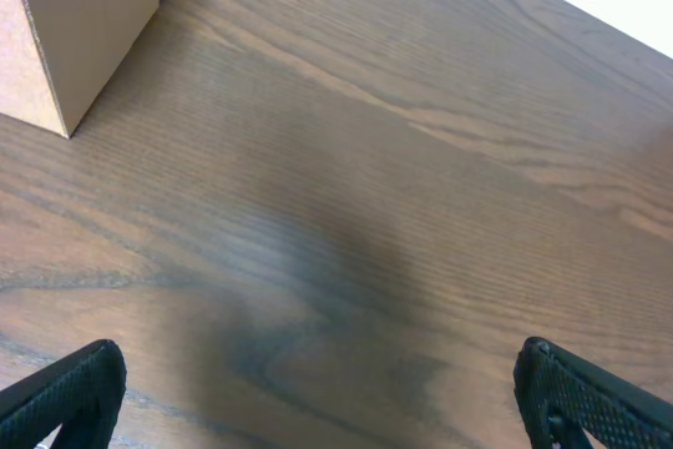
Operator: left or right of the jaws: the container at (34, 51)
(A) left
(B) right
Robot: (A)
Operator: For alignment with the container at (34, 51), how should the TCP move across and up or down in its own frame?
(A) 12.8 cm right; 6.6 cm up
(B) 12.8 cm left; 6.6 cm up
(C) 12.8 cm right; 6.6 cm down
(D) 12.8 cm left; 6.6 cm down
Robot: (B)
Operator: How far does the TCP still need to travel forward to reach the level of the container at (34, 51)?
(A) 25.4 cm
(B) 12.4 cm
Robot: (B)
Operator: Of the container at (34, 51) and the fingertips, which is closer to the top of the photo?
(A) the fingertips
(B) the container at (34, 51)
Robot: (B)
